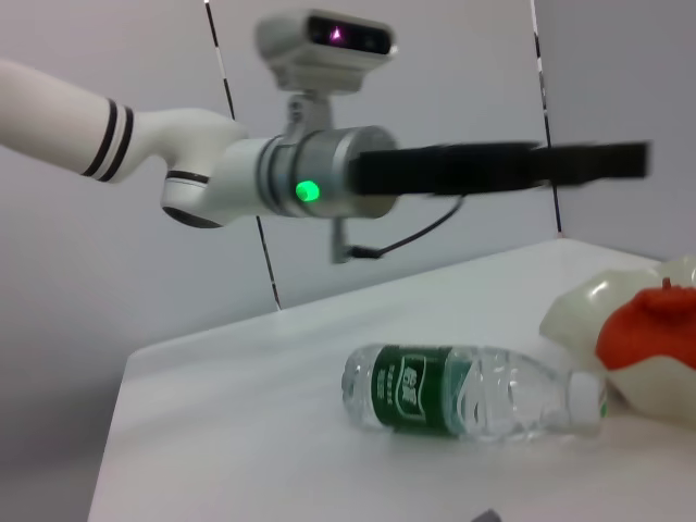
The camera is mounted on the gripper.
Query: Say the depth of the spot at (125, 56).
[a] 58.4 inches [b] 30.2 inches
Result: [b]
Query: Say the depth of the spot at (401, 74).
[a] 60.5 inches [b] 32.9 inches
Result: [b]
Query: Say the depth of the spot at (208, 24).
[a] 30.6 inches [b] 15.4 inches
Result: [a]
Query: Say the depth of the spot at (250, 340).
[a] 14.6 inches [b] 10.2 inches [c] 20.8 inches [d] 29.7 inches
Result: [d]
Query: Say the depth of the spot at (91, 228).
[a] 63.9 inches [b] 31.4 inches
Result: [b]
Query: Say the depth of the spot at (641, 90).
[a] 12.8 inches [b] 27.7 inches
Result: [b]
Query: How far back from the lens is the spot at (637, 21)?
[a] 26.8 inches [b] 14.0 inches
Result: [a]
